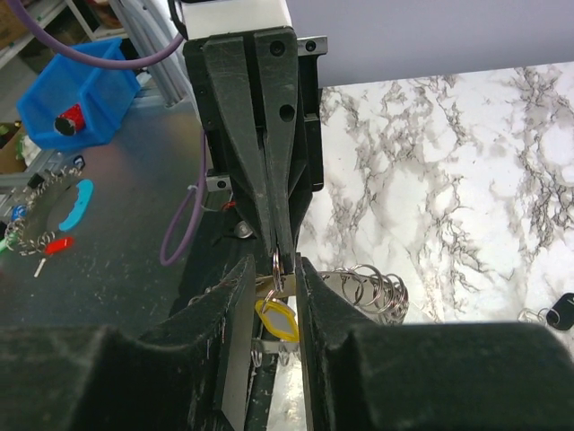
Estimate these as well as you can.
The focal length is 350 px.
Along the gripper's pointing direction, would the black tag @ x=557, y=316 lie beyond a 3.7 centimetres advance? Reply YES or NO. YES
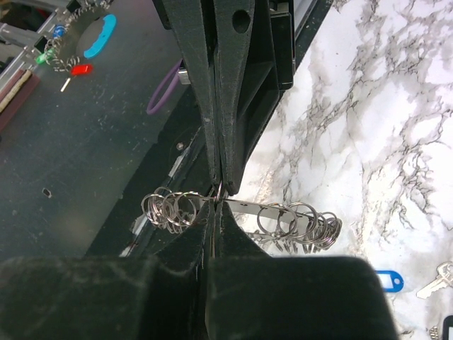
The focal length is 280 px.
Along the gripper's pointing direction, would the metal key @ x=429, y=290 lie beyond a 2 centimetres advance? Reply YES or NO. NO
